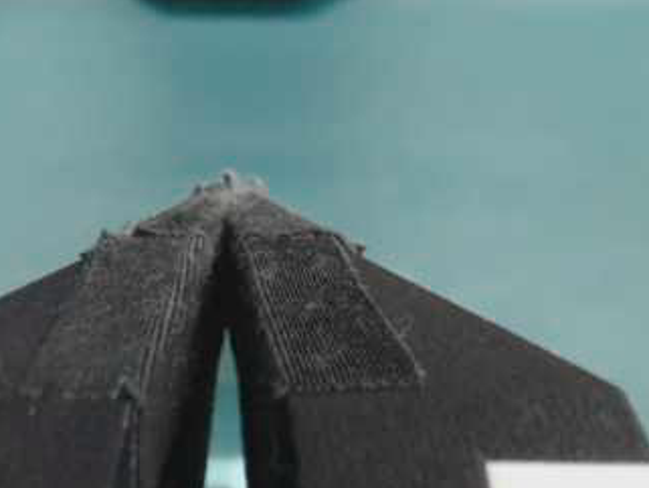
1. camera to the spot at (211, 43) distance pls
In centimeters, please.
79.2
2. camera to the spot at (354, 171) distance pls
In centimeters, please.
67.5
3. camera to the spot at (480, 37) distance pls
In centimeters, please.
82.2
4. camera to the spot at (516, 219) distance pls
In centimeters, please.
64.7
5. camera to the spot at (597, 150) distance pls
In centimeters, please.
70.8
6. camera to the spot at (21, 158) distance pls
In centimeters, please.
66.4
